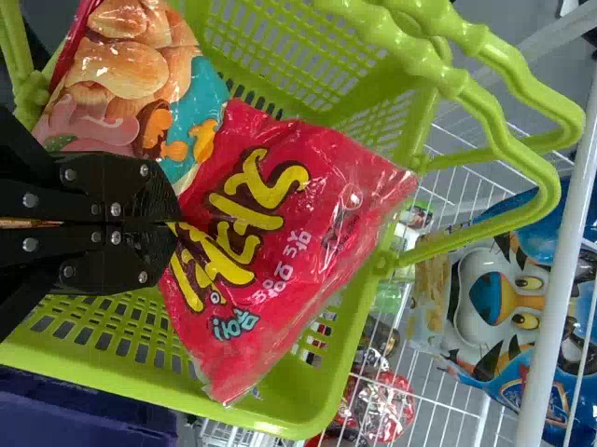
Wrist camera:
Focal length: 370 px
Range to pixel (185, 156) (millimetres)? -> Depth: 205 mm.
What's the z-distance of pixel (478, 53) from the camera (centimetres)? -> Approximately 13.0 cm.
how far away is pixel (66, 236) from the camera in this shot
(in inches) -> Approximately 4.3 in.
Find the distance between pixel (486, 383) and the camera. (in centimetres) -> Roughly 37.6 cm.
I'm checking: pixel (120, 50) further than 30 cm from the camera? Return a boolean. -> false
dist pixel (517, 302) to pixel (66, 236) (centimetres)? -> Close to 39.3 cm.
